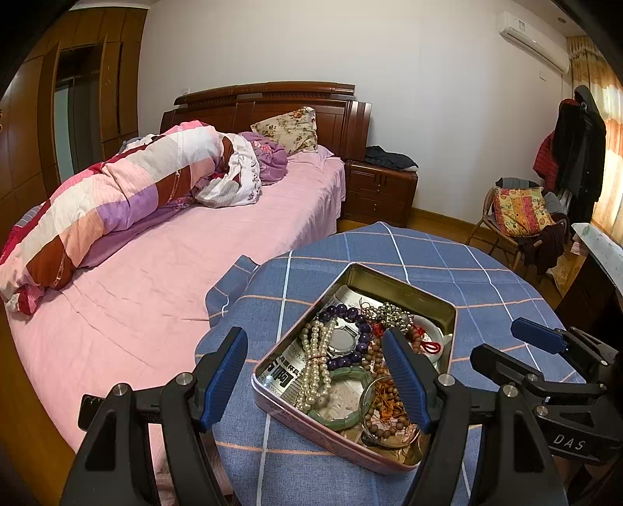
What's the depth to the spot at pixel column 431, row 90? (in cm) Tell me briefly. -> Close to 135.6 centimeters.
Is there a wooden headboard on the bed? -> Yes, the bed has a dark wooden headboard.
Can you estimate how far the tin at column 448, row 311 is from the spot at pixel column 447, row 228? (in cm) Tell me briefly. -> Close to 203.2 centimeters.
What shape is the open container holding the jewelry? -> It is rectangular with rounded corners.
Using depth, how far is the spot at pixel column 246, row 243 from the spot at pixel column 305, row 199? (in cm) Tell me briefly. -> Looks like 40.5 centimeters.
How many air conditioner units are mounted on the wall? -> There is one air conditioner unit on the wall.
